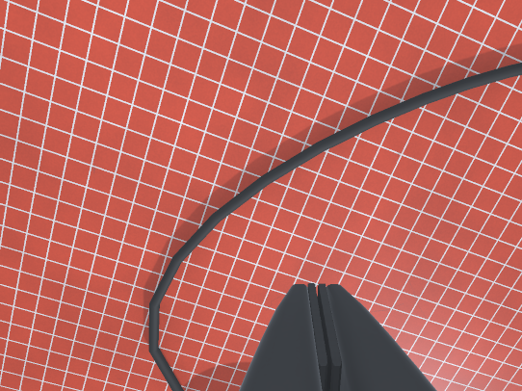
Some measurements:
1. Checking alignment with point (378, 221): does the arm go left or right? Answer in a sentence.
To reach point (378, 221), the hand has to go right.
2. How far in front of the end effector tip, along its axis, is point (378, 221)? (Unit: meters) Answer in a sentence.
In the gripper's forward direction, the gap from the tips to point (378, 221) measures 0.067 meters.
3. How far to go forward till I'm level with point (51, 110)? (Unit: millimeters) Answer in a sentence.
Along the tool axis, point (51, 110) sits beyond the tool tip by 66 millimeters.
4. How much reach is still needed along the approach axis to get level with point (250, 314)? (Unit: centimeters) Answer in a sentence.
Depth-wise, along the approach, point (250, 314) lies in front of the fingers by 6.5 centimeters.
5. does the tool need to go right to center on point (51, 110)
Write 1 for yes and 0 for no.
0
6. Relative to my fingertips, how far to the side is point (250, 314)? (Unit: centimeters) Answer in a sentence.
The side-to-side move that centers the gripper on point (250, 314) is 2.4 centimeters left.
